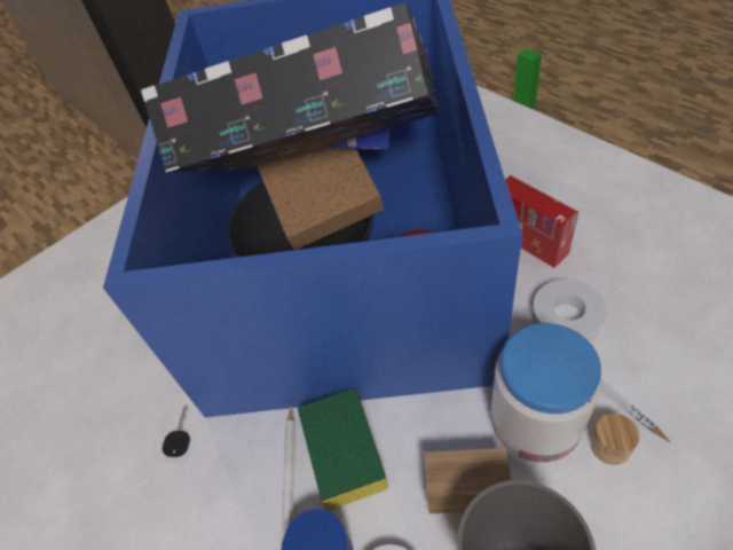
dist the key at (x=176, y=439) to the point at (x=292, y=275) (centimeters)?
Around 26.1 cm, point to point.
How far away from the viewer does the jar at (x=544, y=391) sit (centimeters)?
Approximately 44.8 cm.
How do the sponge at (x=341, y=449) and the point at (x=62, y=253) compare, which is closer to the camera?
The sponge at (x=341, y=449) sits closer.
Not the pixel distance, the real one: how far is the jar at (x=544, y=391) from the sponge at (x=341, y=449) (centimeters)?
I'd say 18.5 cm.
